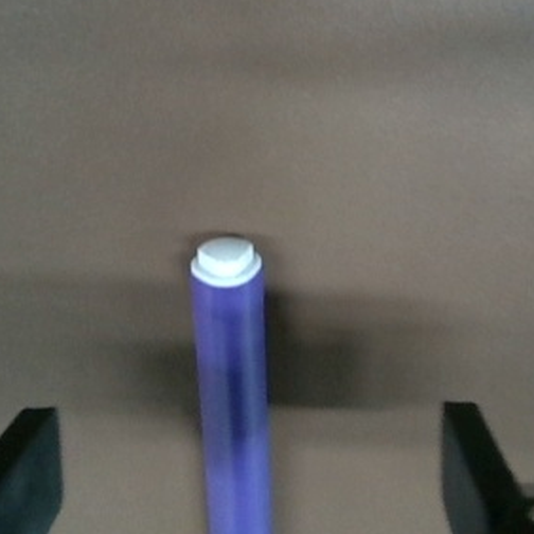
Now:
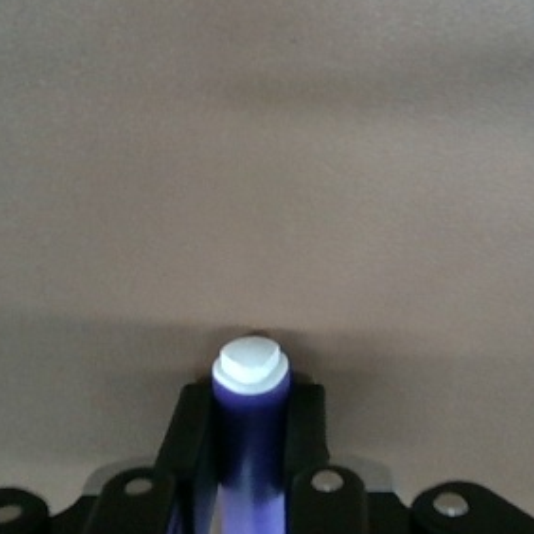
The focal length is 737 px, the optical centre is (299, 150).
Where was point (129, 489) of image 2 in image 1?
on the gripper
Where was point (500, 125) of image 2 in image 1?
[468, 52]
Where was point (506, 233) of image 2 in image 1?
[475, 156]
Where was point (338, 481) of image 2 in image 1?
on the gripper
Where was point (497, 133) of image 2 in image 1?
[465, 60]
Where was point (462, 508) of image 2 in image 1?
on the gripper
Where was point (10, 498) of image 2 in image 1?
on the gripper
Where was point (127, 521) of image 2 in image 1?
on the gripper
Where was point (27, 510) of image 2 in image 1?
on the gripper
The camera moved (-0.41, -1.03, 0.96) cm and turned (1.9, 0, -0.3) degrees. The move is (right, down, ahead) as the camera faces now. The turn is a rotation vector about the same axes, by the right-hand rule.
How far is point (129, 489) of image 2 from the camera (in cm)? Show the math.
In image 1: it moves with the camera, so can't triangulate
Estimated depth ≈ 11.7 cm
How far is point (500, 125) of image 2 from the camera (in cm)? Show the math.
In image 1: (468, 52)
Lens distortion: small
Corrected for the turn = (468, 52) rotated by (-1.9, 0, 0.3) degrees = (468, 78)
Shift in y = 78 - 125 = -47 px
Pixels from centre = 78 - 150 = -72 px
Depth = (focal length * move down - pixels from centre * move ahead) / shift = (737 * (-1.03) - (-72) * 0.96) / (-47) = (-759.11 - (-69.12)) / (-47) = -689.99 / (-47) = 14.7 cm
